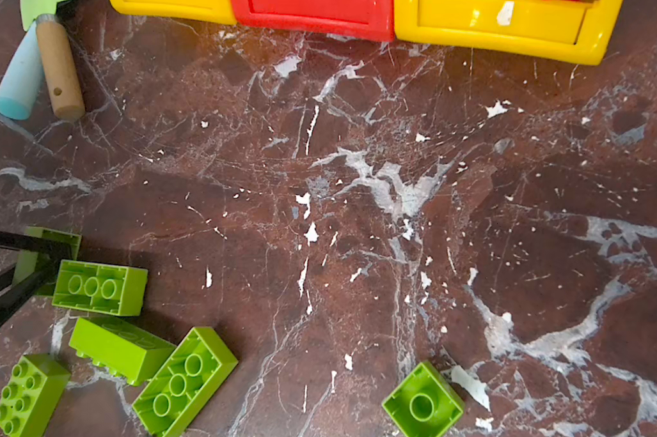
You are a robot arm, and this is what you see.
> To slide the long lime green brick at 173,398 away from the centre of the photo, which side of it should you push on, right or left?
right
> Viewed upside down, would the small green lego at 425,409 look lower in the photo than the small green brick at 105,289?
no
> If the image is rotated 180 degrees, which side of the long lime green brick at 173,398 does the small green lego at 425,409 end up on: left or right?
left
> Which way should the small green brick at 105,289 slide to get farther from the centre of the photo, right or left?
left
